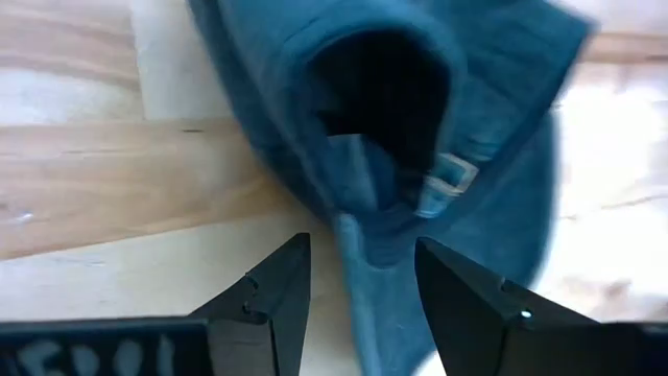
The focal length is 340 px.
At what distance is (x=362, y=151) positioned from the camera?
0.520 feet

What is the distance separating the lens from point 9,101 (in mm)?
109

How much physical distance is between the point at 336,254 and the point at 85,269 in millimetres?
106

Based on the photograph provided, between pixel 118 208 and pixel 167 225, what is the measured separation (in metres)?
0.018

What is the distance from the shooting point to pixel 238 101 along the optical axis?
0.450 ft

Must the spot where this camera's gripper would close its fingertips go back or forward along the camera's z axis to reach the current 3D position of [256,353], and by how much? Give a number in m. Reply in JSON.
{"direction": "back", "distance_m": 0.058}

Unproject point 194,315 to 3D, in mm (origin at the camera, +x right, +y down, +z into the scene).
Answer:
(-26, 22, 61)

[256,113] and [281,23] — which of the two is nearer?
[281,23]

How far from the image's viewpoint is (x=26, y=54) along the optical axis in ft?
0.361

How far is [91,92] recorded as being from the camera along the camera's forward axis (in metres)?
0.119

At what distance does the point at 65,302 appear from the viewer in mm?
121

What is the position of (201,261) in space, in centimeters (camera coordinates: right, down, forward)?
(-5.7, 3.0, 14.3)

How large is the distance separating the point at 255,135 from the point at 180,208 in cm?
4.3

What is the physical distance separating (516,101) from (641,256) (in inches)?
12.64

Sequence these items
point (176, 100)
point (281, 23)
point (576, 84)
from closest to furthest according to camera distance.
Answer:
point (281, 23) < point (176, 100) < point (576, 84)

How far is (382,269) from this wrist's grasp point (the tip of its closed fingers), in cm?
5.7

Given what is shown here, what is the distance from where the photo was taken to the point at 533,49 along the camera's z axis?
0.172 metres

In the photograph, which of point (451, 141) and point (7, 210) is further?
point (451, 141)

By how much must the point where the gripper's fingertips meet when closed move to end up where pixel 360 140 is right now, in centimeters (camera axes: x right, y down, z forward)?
(0.1, -4.3, 4.8)

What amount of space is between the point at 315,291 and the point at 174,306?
0.065m

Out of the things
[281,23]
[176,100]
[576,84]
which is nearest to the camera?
[281,23]

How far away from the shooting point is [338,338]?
181mm

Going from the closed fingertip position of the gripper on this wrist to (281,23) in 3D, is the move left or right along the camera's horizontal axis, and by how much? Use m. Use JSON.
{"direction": "left", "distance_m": 0.025}

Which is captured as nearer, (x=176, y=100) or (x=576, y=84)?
(x=176, y=100)

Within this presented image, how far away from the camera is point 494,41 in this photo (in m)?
0.177

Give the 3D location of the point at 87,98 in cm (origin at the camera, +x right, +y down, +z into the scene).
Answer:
(-8.9, -3.3, 11.9)

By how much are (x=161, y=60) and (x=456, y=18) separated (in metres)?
0.148
